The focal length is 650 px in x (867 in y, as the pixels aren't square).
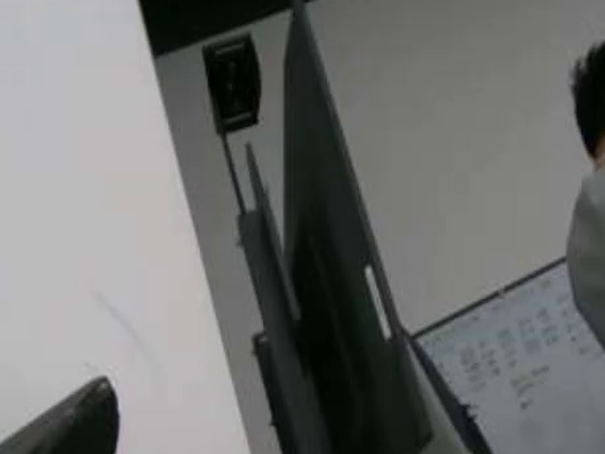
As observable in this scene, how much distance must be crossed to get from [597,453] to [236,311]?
5.585ft

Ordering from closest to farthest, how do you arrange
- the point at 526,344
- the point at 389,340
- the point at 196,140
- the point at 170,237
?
the point at 389,340 → the point at 170,237 → the point at 526,344 → the point at 196,140

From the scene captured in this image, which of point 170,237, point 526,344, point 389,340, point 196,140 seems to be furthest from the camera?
point 196,140

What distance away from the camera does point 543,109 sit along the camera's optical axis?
3.514m

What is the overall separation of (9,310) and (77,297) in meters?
0.092

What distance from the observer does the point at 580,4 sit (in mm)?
3727

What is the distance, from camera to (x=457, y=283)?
3.196m

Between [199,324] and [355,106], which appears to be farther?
[355,106]

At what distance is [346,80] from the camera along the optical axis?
351.9 cm

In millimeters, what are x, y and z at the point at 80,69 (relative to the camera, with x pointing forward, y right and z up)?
(1027, -340, 179)

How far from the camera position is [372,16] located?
365.9 centimetres

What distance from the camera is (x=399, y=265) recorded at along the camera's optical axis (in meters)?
3.206

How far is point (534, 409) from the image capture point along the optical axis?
8.797ft

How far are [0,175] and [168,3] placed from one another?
9.187 ft

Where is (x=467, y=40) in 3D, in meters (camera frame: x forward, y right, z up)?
(3.632, 0.923, 0.767)

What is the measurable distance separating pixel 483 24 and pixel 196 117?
64.34 inches

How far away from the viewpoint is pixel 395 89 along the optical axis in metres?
3.527

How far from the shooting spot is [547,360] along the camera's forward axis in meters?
2.749

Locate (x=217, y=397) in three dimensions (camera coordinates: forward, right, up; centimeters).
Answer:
(86.8, -11.4, -17.5)

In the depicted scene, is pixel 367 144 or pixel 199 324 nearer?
pixel 199 324

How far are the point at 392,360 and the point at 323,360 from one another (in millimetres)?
260

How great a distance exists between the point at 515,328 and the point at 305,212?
1.981 meters
